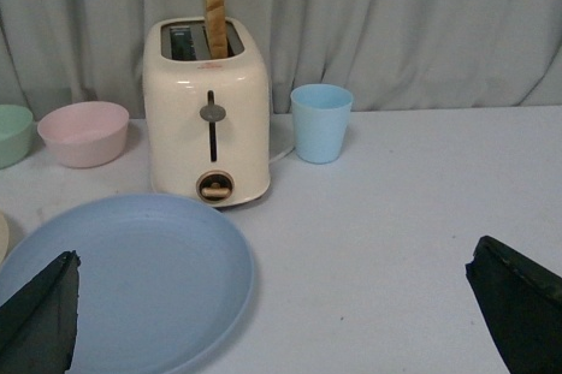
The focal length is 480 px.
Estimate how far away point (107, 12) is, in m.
0.618
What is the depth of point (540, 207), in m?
0.533
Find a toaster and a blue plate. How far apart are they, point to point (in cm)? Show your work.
Toaster: pixel (206, 104), depth ≈ 46.6 cm
Blue plate: pixel (165, 269), depth ≈ 45.5 cm
Gap in the image plane ≈ 16.3 cm
Depth gap = 46.6 − 45.5 = 1.1 cm
Straight-line distance = √(gap in the image plane² + depth gap²) = √(16.3² + 1.1²) = 16.3 cm
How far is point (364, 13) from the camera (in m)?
0.625
